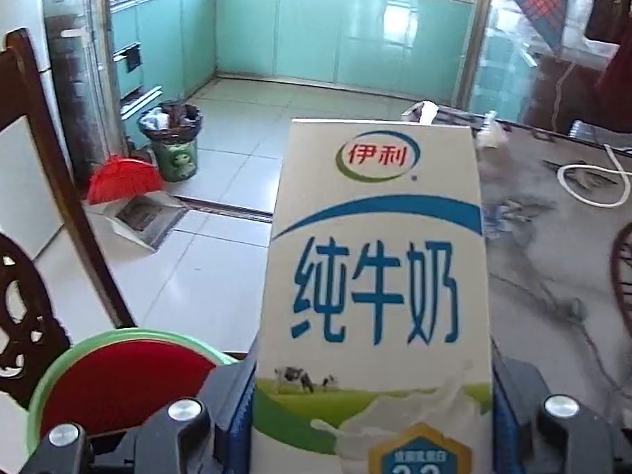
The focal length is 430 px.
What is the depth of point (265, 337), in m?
0.09
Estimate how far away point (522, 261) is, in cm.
44.5
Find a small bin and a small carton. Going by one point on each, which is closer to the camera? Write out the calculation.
Small bin: at (174, 146), depth ≈ 162.1 cm
Small carton: at (371, 395), depth ≈ 8.4 cm
Compare the depths: 8.4 < 162.1
Closer: small carton
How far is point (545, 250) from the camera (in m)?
0.46
